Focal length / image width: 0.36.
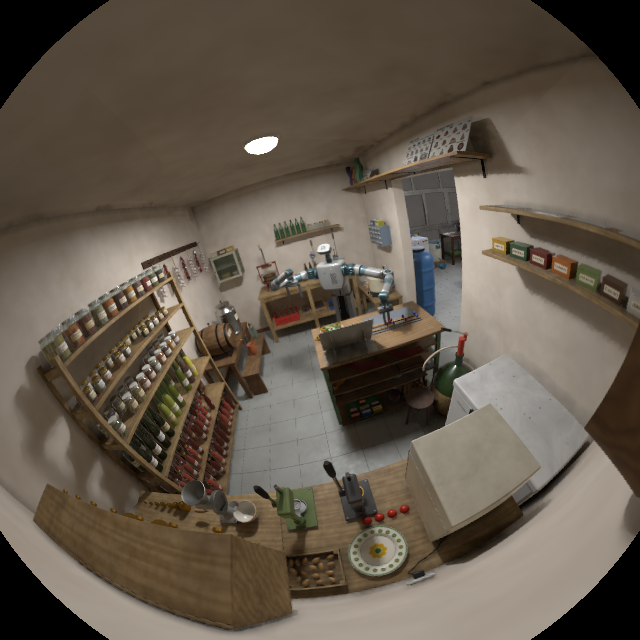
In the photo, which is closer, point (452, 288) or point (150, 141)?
point (150, 141)

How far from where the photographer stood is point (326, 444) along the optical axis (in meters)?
2.007

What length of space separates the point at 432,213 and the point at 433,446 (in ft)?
20.155

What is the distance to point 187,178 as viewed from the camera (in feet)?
5.583

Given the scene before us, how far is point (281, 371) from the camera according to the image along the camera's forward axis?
3.207m

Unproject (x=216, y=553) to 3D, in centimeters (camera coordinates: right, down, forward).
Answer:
(-15.5, 35.0, 19.2)

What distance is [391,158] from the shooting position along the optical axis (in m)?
2.146

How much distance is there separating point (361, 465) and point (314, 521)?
114.5 centimetres

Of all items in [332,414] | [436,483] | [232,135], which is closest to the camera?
[436,483]

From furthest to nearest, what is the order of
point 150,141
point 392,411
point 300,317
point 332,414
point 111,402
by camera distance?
point 300,317, point 332,414, point 392,411, point 111,402, point 150,141

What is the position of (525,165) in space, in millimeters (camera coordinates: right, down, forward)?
(1154, -867, 710)

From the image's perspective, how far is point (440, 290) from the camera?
4.204m

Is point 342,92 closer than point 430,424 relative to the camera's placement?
Yes

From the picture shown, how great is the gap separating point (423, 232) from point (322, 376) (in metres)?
4.731

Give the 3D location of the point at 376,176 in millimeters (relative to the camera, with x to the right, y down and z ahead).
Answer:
(597, -1516, 2064)

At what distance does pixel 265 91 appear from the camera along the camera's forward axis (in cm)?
72.9

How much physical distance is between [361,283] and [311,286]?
3.787 ft

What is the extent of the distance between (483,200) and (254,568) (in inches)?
79.92

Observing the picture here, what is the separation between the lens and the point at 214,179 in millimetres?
2154

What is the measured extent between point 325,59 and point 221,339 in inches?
105.53

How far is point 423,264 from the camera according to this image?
3.031m

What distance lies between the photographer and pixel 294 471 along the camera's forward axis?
179.8cm
